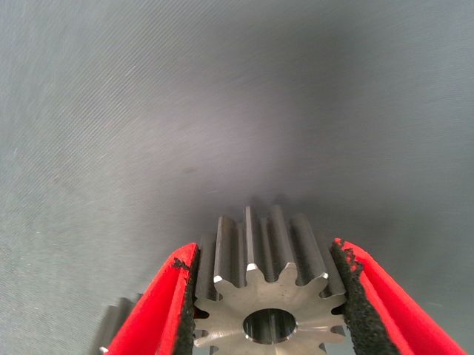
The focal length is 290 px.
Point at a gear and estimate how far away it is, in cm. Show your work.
Position in the image: (270, 288)
Edges: (197, 280), (340, 280)
Span in the image = 340 - 197 = 143 px
True span: about 4.0 cm
Distance = focal length * true span / span in the image = 290 * 4.0 / 143 = 8.1 cm
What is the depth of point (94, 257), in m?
0.113
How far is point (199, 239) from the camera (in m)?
0.117
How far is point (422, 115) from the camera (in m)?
0.108
